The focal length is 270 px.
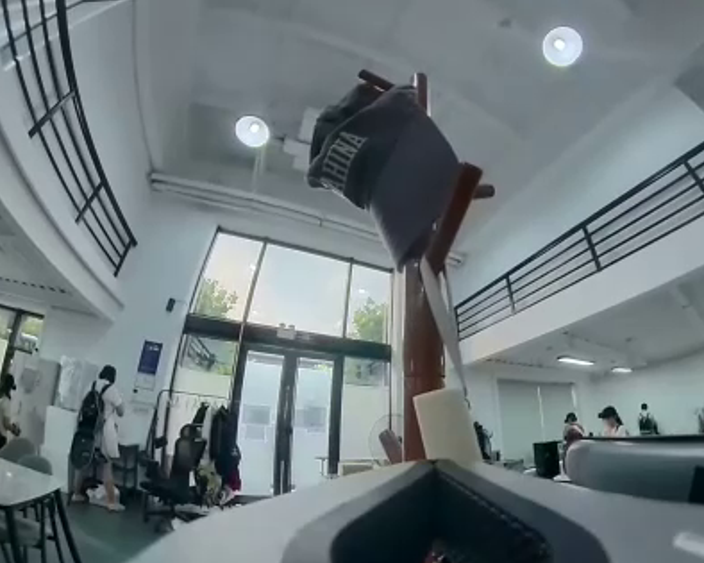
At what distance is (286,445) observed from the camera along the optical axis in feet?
10.703

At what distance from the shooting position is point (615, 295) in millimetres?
2107

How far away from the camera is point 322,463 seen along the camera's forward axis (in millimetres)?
3206

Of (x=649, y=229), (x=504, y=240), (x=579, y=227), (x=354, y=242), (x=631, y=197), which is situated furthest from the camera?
(x=354, y=242)

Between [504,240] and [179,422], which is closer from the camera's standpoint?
[179,422]

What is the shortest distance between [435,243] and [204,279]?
4604mm

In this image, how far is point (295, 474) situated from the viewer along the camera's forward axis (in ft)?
10.115

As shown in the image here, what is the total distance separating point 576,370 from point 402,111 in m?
6.515

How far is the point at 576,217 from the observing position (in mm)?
2918

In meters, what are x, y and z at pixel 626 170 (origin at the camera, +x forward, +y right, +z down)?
(2.280, 3.294, -1.638)

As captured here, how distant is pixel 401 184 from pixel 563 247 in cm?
401.4

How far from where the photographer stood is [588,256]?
8.492ft

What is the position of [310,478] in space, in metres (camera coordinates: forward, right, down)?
(3.081, -0.691, 2.559)

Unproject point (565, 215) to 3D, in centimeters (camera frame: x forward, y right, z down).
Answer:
(310.4, 294.6, -109.1)

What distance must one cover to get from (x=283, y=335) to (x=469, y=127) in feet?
13.457

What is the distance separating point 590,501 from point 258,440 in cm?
401.3

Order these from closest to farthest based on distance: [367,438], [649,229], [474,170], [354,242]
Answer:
[474,170] < [649,229] < [367,438] < [354,242]

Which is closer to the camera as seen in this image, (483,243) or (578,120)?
(578,120)

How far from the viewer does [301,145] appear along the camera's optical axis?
4.057m

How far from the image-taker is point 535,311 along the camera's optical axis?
3205mm

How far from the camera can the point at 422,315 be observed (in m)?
0.184

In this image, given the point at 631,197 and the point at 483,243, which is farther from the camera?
the point at 483,243

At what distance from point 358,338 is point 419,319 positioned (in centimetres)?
416.8
